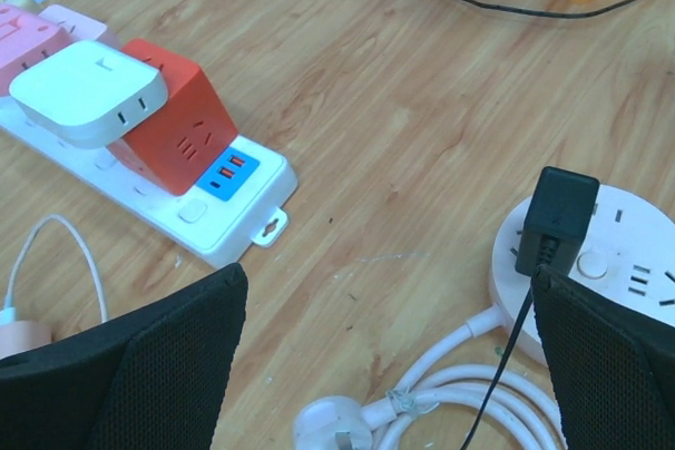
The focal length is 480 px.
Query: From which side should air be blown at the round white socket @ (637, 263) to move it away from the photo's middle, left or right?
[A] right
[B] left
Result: B
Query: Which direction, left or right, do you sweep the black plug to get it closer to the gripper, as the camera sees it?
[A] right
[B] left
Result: B
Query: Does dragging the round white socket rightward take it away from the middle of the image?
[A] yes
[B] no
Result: A
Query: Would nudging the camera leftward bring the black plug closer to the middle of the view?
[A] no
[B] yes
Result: A
